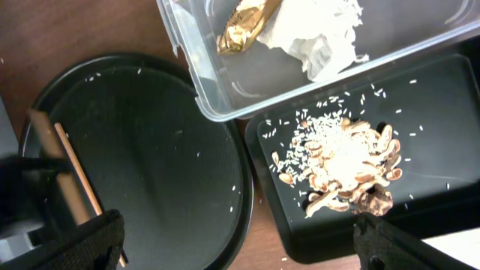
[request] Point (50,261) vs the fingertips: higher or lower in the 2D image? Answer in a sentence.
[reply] In the 2D image, point (50,261) appears lower than the fingertips.
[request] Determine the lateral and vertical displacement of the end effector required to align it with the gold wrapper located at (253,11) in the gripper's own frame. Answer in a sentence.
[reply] The end effector points straight at the gold wrapper located at (253,11) after shifting 0.017 m to the right and 0.084 m up.
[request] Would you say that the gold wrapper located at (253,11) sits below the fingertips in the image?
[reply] No.
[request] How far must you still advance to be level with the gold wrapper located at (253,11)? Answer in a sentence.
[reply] To be level with the gold wrapper located at (253,11), the gripper must still advance 0.241 m.
